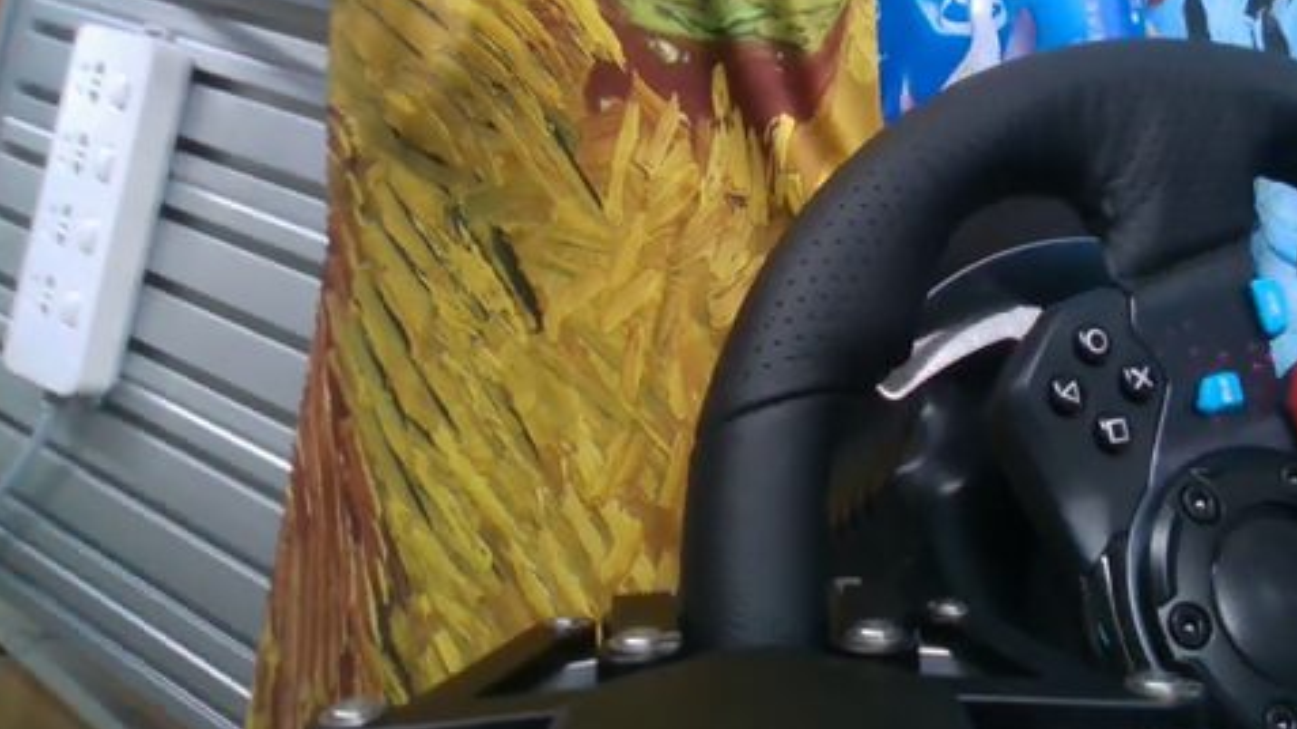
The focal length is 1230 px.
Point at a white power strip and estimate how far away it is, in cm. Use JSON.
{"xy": [91, 199], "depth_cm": 65.8}
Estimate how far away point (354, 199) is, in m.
0.630
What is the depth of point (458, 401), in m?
0.590
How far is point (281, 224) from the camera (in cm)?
64.9
